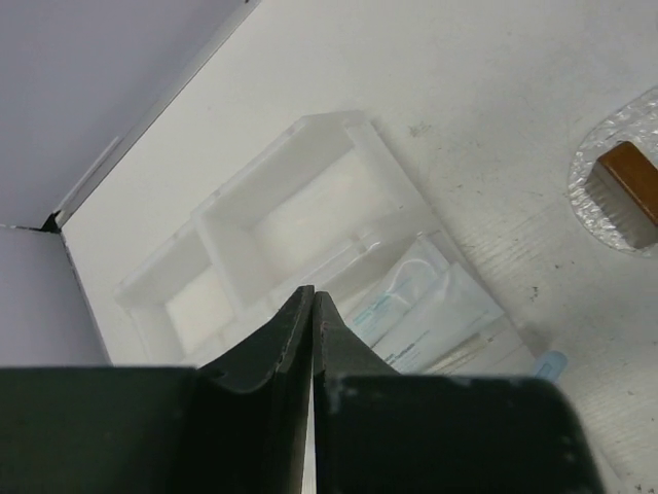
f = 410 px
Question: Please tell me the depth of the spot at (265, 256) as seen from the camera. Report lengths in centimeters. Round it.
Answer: around 44 cm

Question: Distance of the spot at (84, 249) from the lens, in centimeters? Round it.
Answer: around 58 cm

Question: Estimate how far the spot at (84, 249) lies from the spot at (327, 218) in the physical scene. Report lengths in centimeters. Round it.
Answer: around 40 cm

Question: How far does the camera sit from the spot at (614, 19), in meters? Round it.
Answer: around 0.31 m

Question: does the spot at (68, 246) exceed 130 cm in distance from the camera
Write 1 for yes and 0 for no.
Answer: 0

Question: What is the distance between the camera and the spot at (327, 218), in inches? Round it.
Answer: around 16 in

